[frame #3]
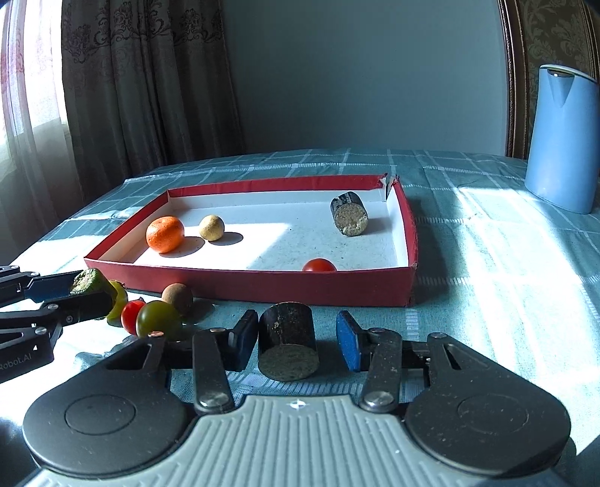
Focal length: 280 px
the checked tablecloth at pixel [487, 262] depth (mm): 209
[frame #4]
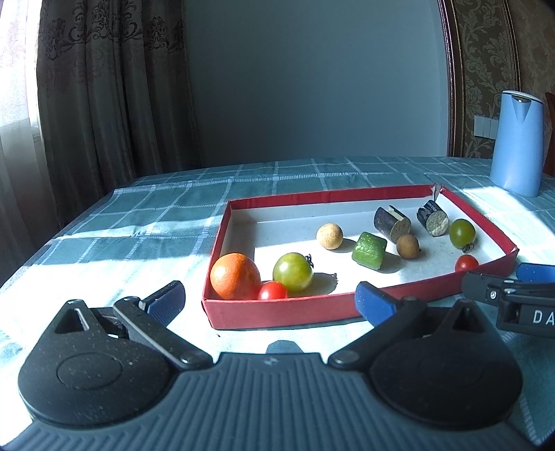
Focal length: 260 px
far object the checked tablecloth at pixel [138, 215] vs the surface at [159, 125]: surface at [159, 125]
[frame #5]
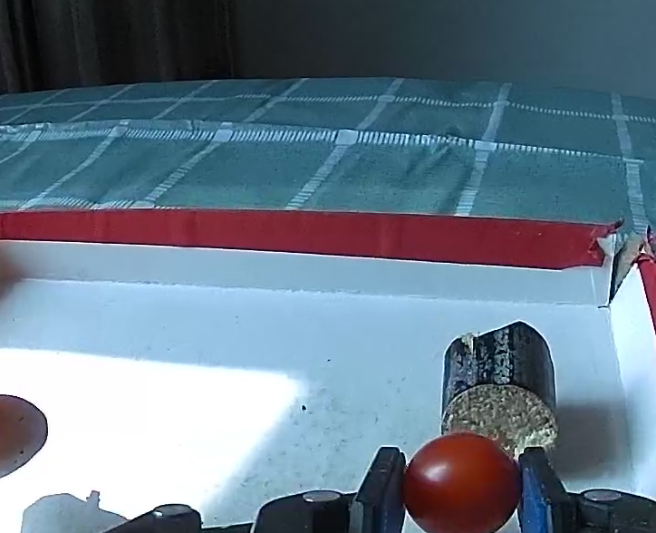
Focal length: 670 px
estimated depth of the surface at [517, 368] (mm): 182
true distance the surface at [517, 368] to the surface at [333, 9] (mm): 1111
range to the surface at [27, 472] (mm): 207
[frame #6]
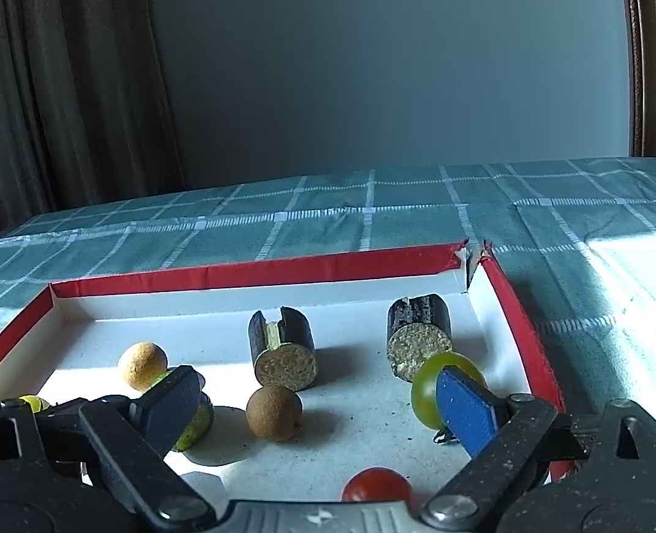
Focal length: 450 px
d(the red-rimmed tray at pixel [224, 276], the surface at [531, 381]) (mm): 203
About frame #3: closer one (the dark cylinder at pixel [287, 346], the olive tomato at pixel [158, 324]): dark cylinder
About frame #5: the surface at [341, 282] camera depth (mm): 275
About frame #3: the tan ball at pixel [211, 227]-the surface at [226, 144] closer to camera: tan ball at pixel [211, 227]
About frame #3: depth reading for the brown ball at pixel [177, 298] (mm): 197
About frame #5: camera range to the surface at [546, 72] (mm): 1015
